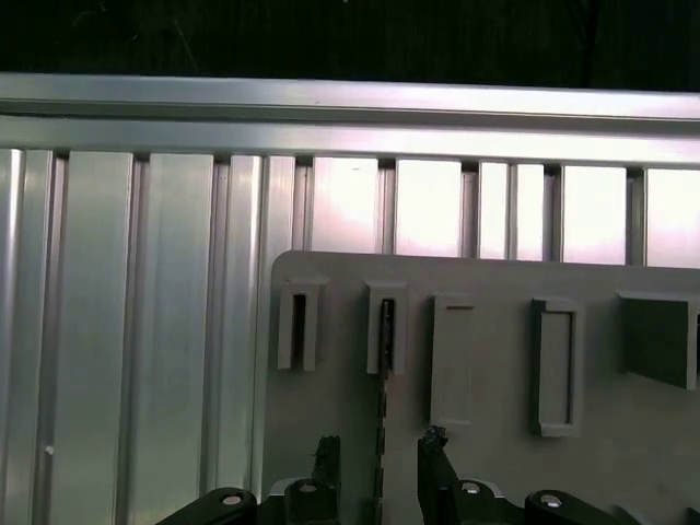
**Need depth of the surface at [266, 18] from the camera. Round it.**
1.02 m.

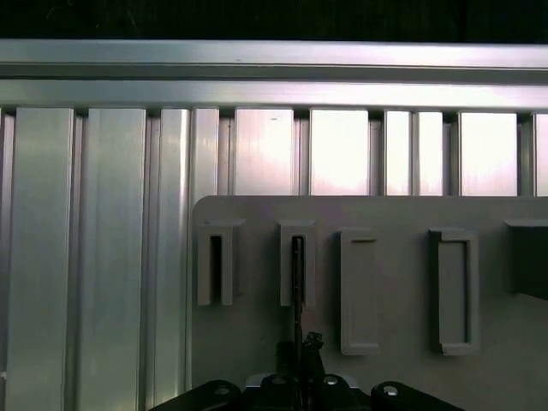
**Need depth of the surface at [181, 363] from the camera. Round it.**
0.17 m.

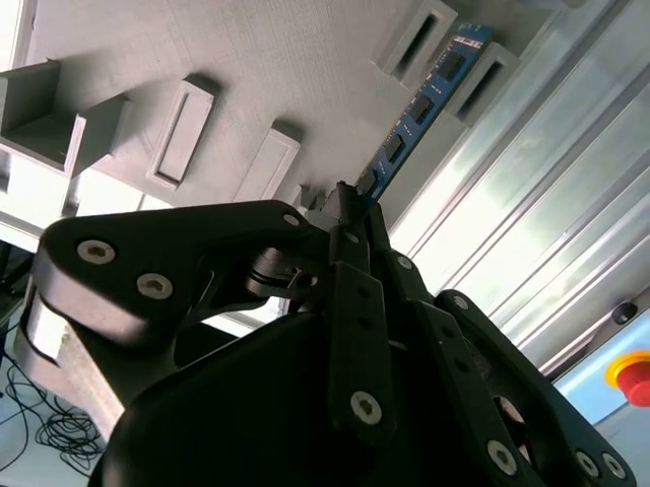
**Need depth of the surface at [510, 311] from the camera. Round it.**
0.29 m.

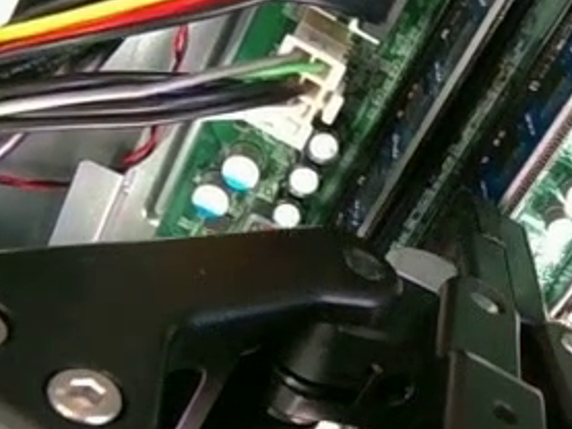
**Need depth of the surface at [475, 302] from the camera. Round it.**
0.12 m.

